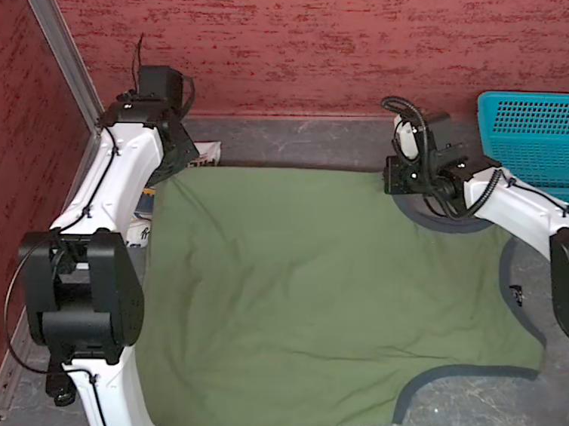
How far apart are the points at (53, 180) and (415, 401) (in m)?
0.81
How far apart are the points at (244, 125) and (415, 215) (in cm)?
45.6
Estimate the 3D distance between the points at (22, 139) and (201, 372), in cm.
52.7
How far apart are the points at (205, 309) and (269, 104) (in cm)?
50.5
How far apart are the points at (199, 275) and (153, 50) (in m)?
0.48
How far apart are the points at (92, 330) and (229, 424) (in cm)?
39.3
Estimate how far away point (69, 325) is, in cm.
52.5
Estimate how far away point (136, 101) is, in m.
0.75
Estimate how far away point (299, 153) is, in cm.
118.4
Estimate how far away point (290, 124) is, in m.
1.24
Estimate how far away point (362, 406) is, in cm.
82.6
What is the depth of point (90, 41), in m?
1.11
